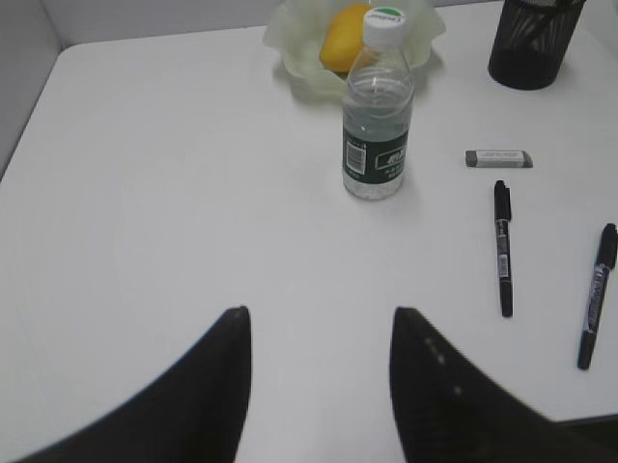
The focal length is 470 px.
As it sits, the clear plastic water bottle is seven inches tall.
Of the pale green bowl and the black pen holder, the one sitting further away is the pale green bowl.
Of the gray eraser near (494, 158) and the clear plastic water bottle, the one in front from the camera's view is the clear plastic water bottle.
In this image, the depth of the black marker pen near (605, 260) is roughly fifteen inches.
